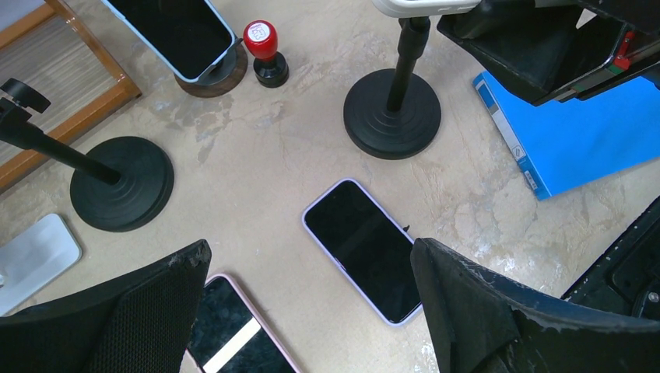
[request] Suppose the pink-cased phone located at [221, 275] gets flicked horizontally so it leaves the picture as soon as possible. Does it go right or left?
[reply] left
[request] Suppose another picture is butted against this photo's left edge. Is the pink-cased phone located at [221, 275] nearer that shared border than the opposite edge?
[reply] yes
